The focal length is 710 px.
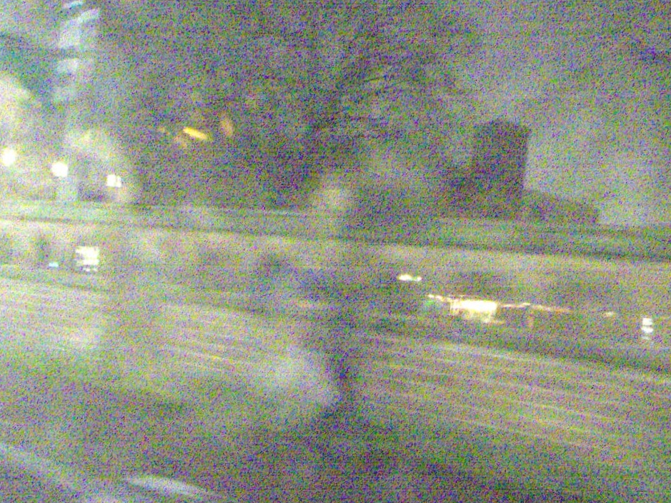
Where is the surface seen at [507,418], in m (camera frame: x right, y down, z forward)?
(1.54, 1.43, 6.10)

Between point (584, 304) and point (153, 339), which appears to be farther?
point (153, 339)

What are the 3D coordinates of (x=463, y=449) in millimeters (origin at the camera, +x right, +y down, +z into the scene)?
(1177, 1742, 6272)

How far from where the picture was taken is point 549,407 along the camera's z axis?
588 centimetres

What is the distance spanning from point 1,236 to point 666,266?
9.74 meters

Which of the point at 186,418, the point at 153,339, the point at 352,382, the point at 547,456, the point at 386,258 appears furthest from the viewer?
the point at 153,339

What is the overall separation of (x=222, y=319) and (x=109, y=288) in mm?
2043

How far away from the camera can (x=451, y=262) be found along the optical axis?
668cm

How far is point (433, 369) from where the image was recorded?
6.62 m

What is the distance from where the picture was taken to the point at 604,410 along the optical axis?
5593 mm

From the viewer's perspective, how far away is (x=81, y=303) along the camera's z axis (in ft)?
32.6

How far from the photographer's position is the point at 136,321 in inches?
364

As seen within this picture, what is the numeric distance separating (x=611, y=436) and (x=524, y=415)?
0.76 metres

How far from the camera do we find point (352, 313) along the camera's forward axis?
643 centimetres

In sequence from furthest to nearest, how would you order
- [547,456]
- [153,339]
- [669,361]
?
[153,339] → [547,456] → [669,361]

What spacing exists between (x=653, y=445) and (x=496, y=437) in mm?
1384

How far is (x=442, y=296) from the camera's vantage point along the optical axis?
6716mm

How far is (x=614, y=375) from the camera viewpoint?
18.3 feet

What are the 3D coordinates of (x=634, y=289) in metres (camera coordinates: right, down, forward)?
(2.48, 0.29, 5.66)

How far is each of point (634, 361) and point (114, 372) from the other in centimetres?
644

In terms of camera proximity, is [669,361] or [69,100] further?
[69,100]

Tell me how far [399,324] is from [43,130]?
6.87 metres
